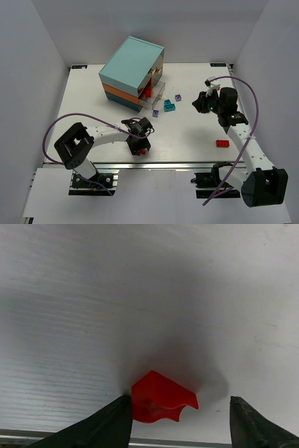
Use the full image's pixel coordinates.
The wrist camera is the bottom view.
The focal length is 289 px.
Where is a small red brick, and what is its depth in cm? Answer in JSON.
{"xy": [160, 398], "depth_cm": 13.5}
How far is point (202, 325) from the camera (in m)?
0.12
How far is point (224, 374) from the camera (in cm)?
14.9
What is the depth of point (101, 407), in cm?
15.3
